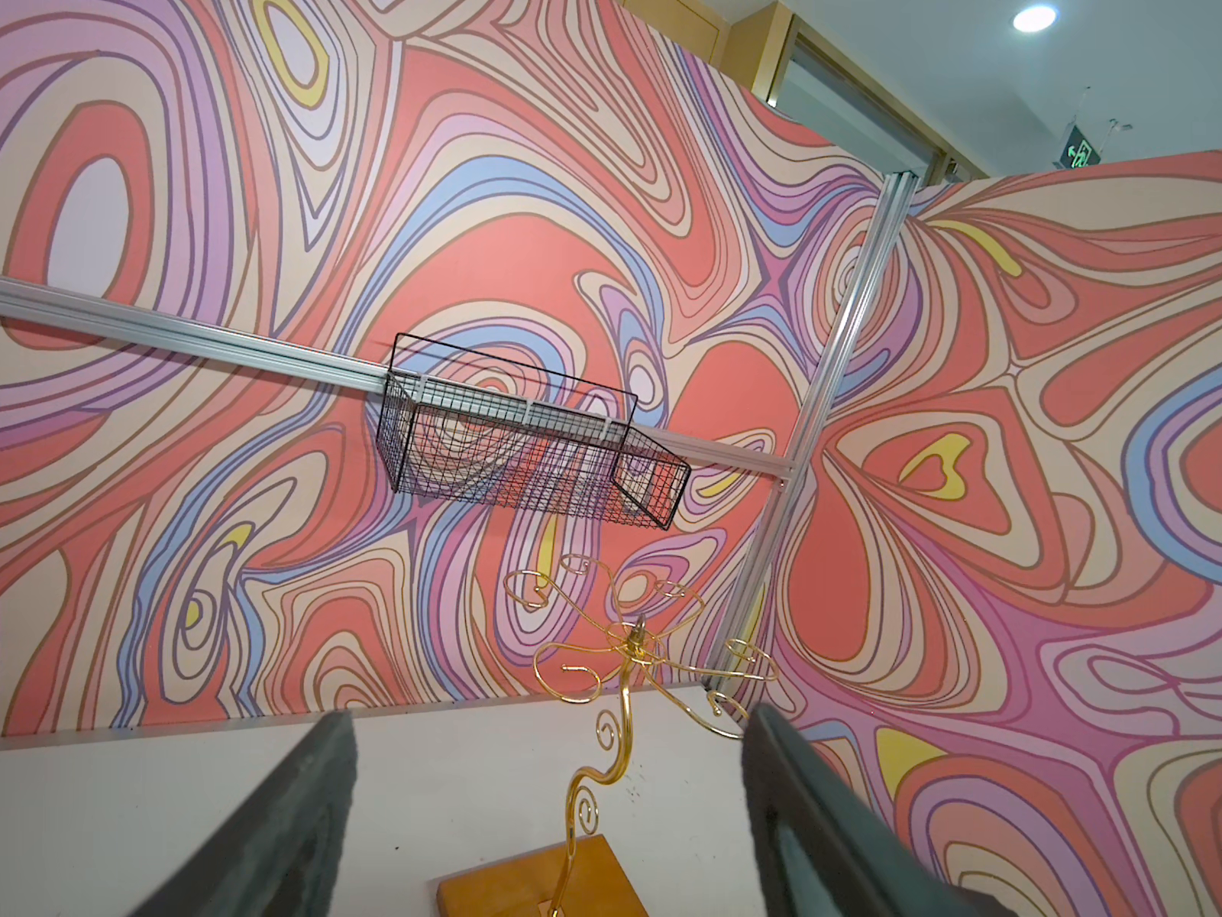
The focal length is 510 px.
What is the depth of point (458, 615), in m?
0.800
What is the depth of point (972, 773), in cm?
69.5
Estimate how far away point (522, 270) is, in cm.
69.6
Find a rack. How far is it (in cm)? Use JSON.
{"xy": [535, 422], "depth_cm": 71.6}
